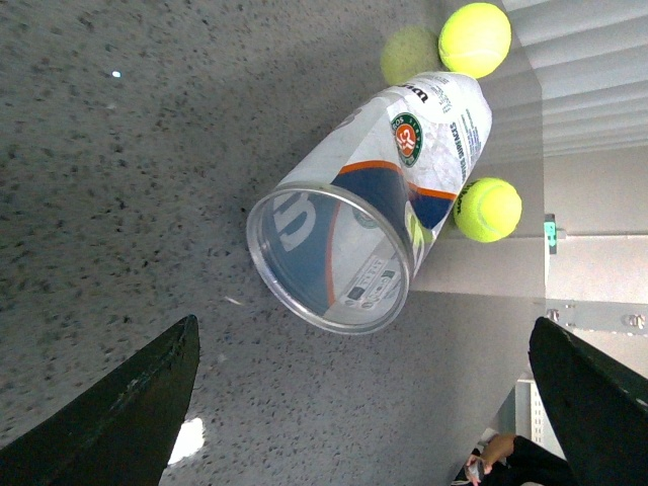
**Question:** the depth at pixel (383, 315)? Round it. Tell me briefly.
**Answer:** The camera is 18 cm from pixel (383, 315).

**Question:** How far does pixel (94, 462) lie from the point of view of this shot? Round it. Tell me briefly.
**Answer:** Somewhere near 6 cm.

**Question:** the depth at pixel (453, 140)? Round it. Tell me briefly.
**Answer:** Roughly 23 cm.

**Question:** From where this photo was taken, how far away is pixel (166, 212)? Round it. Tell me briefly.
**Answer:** Approximately 15 cm.

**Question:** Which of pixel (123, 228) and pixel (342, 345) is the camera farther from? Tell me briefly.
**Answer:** Pixel (342, 345) lies farther out.

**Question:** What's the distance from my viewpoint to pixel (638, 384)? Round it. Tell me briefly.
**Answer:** The camera is 8 cm from pixel (638, 384).

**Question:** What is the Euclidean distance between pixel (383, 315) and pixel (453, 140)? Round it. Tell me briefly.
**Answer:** They're about 11 cm apart.

